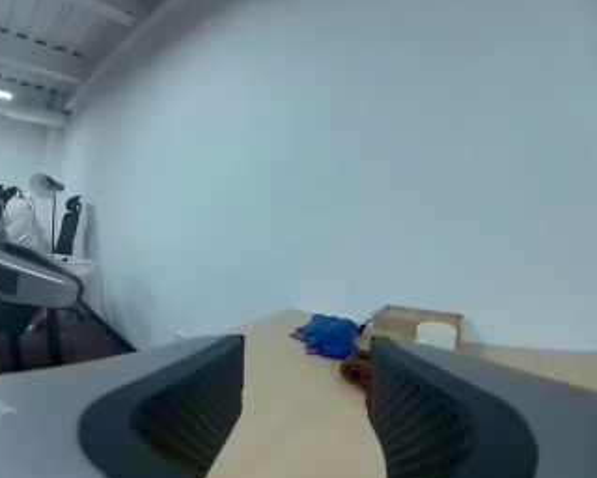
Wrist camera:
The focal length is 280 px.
Q1. Looking at this photo, is the spot at pixel (x=196, y=174) farther from the camera than the walls at (x=489, y=99)?
A1. Yes.

Q2. Which has the larger distance to the camera, the spot at pixel (x=206, y=47) or the spot at pixel (x=97, y=217)?
A2. The spot at pixel (x=97, y=217) lies farther out.

Q3. What's the camera depth reading for the spot at pixel (x=280, y=170)?
A3. 40.1 inches from the camera.

